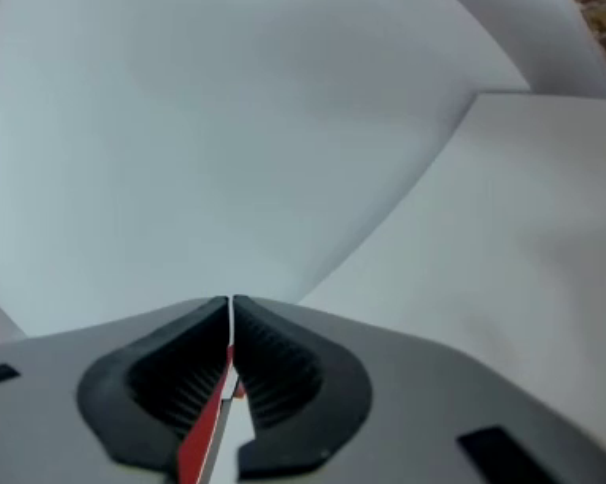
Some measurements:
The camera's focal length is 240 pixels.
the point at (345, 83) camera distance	40.1 centimeters.
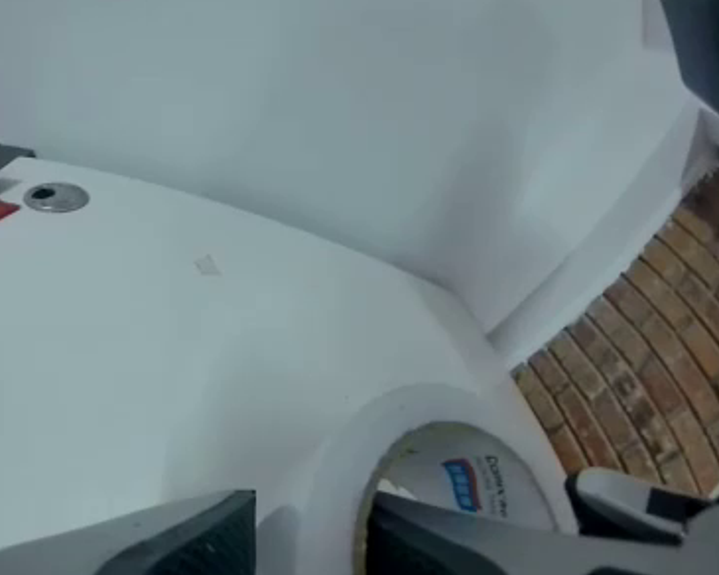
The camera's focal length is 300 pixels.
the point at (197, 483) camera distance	13.3 centimeters.
